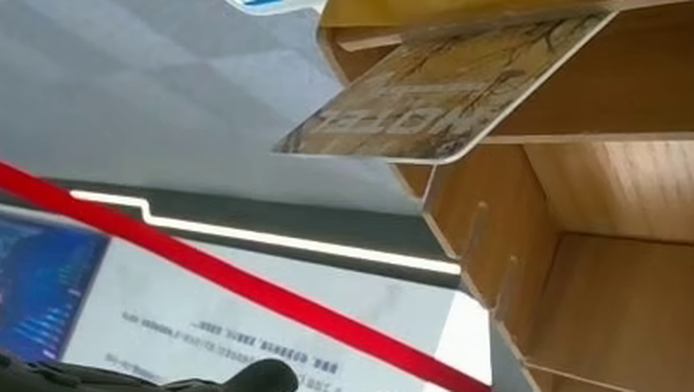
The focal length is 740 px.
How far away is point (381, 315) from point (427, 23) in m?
3.33

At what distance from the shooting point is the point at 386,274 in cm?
352.2

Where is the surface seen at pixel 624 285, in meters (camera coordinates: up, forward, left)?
(-0.030, 0.247, -0.095)

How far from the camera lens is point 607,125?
0.16 meters

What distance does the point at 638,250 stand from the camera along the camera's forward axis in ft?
0.82

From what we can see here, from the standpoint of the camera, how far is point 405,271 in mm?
3463

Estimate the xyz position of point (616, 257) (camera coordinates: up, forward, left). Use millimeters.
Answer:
(-22, 254, -94)

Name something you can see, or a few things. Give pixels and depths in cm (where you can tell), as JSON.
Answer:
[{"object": "box", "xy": [676, 322], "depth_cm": 22.9}, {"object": "printed room key card", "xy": [453, 88]}]

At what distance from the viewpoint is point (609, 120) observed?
0.16 meters

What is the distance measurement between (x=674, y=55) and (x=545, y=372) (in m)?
0.14

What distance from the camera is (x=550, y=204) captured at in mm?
266

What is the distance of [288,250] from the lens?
4009 millimetres

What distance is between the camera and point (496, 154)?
0.25 m

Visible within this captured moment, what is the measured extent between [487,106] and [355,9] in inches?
3.00
